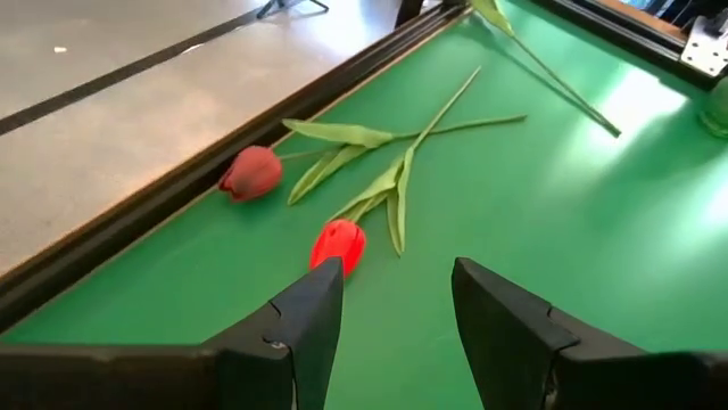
Looking at the maroon tulip at pixel (x=251, y=172), how wide is it in centimeters? Format: JSON
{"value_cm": 3.3}
Camera-to-bright red tulip at pixel (x=339, y=246) range in centimeters? Format: JSON
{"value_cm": 24.3}
How long is the maroon tulip at pixel (x=251, y=172), as best you can tell in centimeters? Format: JSON
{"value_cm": 4.6}
Work out how far the maroon tulip at pixel (x=251, y=172) is from the bright red tulip at pixel (x=339, y=246). Report lengths in centimeters. Format: JSON
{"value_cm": 8.3}
